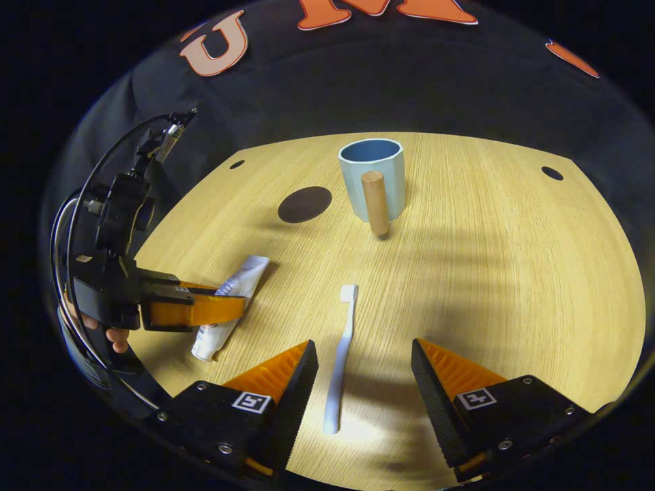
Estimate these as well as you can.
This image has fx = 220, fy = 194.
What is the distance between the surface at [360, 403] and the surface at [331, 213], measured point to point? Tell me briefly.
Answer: Best guess: 30.2 cm.
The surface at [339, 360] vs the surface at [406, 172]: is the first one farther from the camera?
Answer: No.
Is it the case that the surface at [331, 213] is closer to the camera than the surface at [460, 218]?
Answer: No.
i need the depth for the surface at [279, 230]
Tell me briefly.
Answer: 36.1 cm.
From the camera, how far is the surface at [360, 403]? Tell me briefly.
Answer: Estimated at 15.5 cm.
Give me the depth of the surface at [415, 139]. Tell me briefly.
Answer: Close to 46.6 cm.
